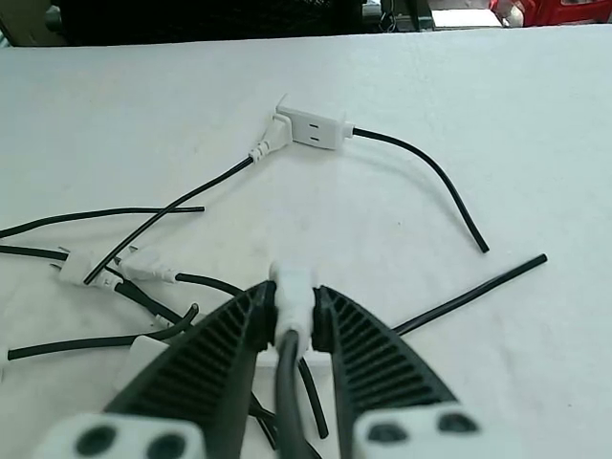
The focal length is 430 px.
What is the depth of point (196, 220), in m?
0.281
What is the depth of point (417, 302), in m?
0.245
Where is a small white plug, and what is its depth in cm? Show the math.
Location: (277, 136)
Endpoints: (264, 156), (288, 119)
Span in pixels = √((288 - 264)² + (156 - 119)²) = 44 px
Actual span ≈ 2.9 cm
Distance from the camera = focal length · actual span / span in pixels = 430 · 2.9 / 44 = 28.3 cm
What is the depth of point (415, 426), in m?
0.074
